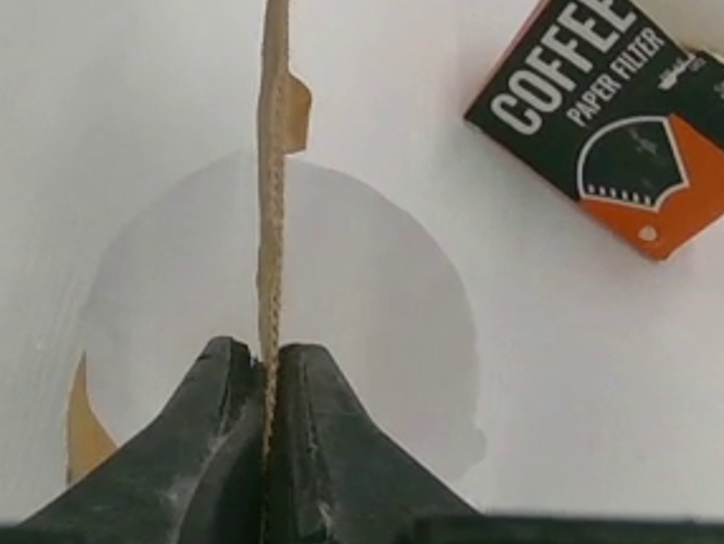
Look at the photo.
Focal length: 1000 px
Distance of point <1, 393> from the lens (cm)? 41.2cm
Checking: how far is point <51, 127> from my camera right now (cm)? 46.4cm
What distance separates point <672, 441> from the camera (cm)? 50.7cm
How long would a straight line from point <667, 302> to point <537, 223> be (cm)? 8.0cm
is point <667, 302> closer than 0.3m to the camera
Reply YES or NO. NO
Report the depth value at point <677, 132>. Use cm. 47.4cm
